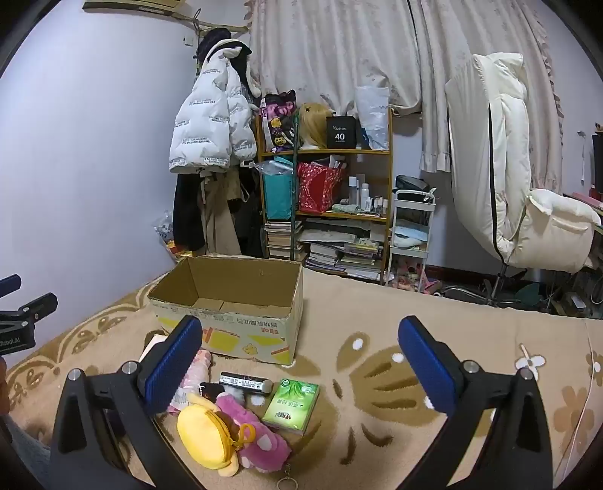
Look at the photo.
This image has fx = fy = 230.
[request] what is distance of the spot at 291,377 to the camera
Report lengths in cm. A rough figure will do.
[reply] 32 centimetres
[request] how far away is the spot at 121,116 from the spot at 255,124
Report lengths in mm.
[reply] 822 millimetres
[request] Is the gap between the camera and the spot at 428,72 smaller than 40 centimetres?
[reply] no
